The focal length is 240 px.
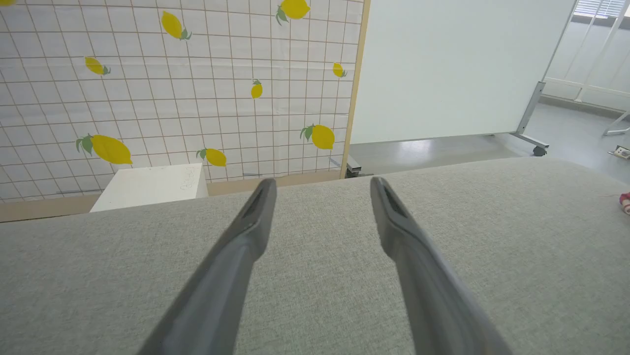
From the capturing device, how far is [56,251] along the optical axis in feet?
0.593

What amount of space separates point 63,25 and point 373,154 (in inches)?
43.73

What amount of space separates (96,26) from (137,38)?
0.262 ft

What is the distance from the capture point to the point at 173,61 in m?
0.576

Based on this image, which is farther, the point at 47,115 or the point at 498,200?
the point at 47,115

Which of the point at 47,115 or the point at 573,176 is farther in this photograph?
the point at 47,115

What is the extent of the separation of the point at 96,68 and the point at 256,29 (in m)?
0.380

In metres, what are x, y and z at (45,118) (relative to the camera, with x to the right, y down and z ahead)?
(-0.650, -0.121, 0.553)

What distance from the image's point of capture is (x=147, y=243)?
19.2 centimetres

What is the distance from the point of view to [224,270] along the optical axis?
0.221 ft

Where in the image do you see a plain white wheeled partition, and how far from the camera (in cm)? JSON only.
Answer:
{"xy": [453, 69], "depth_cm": 102.1}

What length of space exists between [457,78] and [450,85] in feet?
0.136

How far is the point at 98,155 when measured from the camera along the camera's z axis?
633 millimetres

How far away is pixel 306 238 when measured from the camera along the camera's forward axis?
0.672ft

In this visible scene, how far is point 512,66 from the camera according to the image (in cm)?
110.4

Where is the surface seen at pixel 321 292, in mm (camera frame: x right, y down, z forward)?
(5, 83, 160)

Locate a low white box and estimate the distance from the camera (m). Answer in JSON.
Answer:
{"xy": [153, 186], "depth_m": 0.619}

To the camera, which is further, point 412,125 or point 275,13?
point 412,125

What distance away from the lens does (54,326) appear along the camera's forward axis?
0.426ft

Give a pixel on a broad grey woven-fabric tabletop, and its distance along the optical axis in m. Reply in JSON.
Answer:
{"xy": [315, 296], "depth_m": 0.158}
